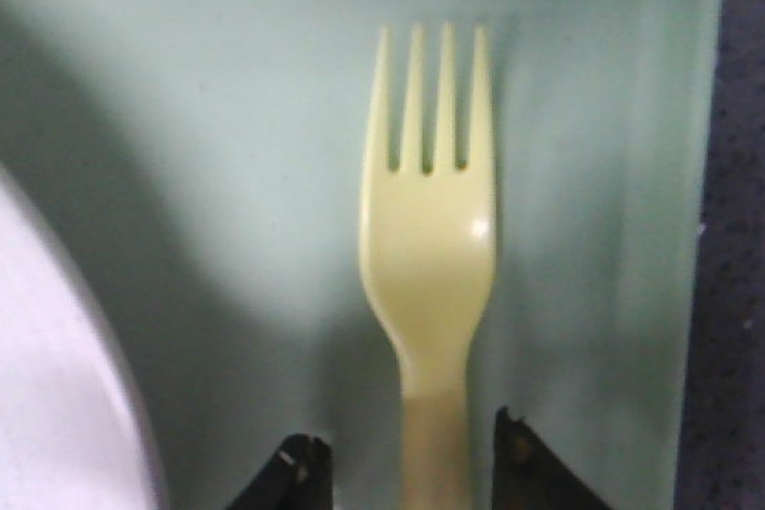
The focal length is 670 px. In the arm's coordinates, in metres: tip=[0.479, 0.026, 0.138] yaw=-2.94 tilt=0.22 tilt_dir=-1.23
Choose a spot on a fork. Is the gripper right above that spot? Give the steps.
Fork: pixel (425, 244)
Where the gripper would land: (413, 465)
Error right in the picture ~ 0.003 m
Error up in the picture ~ 0.040 m
Picture right, in the arm's axes = (cos(yaw), sin(yaw)) = (cos(-2.94), sin(-2.94)) = (-0.980, -0.200)
Picture up, in the arm's axes = (-sin(yaw), cos(yaw)) = (0.200, -0.980)
Move = error right * picture right + error up * picture up = 0.003 * (-0.980, -0.200) + 0.040 * (0.200, -0.980) = (0.005, -0.040) m
New position = tip + move = (0.479, 0.026) + (0.005, -0.040) = (0.484, -0.014) m
Length of the move = sqrt(0.005**2 + (-0.040)**2) = 0.040 m
Lined up (within 0.02 m)? 0.040 >= 0.02, so no
